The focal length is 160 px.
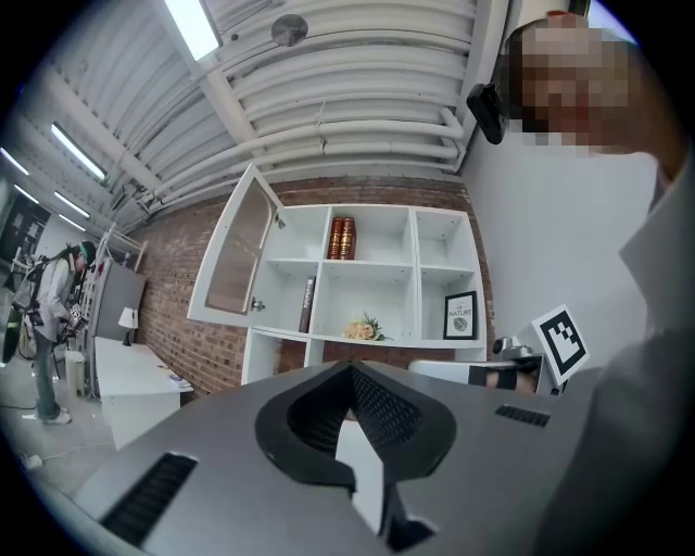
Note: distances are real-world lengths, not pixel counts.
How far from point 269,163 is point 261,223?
89.6 centimetres

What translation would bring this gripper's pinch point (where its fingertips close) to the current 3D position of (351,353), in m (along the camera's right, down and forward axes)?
(0.012, 0.351, 0.740)

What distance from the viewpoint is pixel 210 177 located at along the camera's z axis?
1204mm

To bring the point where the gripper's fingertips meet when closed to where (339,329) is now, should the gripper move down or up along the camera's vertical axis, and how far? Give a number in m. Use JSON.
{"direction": "down", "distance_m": 0.208}

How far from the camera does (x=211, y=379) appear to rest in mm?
870

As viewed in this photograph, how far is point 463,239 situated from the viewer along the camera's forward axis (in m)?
0.719

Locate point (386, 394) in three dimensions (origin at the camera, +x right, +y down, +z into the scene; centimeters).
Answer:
(2.0, 6.0, 7.3)

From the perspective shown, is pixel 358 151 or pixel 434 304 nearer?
pixel 434 304

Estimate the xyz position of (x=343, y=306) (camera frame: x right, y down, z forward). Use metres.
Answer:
(-0.021, 0.146, 0.867)

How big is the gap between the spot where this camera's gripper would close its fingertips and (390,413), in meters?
0.046

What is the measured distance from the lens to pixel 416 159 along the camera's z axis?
42.49 inches

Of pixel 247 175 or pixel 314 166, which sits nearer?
pixel 247 175

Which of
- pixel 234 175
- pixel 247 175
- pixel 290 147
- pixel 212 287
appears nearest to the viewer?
pixel 212 287

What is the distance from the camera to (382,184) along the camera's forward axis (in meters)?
1.214

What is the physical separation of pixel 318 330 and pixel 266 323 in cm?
27.6

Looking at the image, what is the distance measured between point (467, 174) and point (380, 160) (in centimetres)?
76.8

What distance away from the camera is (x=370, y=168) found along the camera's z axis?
124.9cm

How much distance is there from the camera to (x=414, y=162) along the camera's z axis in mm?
1061

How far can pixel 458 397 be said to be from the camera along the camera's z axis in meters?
0.053

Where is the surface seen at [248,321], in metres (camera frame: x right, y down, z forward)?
(-0.420, 0.180, 0.621)

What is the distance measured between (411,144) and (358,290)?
1075mm

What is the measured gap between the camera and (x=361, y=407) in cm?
9.4

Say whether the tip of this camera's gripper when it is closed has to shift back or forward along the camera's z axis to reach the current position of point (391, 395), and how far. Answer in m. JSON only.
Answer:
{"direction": "back", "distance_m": 0.040}

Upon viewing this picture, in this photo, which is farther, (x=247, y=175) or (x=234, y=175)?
(x=234, y=175)

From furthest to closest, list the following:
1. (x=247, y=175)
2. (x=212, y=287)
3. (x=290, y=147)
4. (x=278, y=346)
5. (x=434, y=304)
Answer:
(x=290, y=147)
(x=278, y=346)
(x=434, y=304)
(x=247, y=175)
(x=212, y=287)

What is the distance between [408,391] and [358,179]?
1.492 metres

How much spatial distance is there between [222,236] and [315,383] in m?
0.611
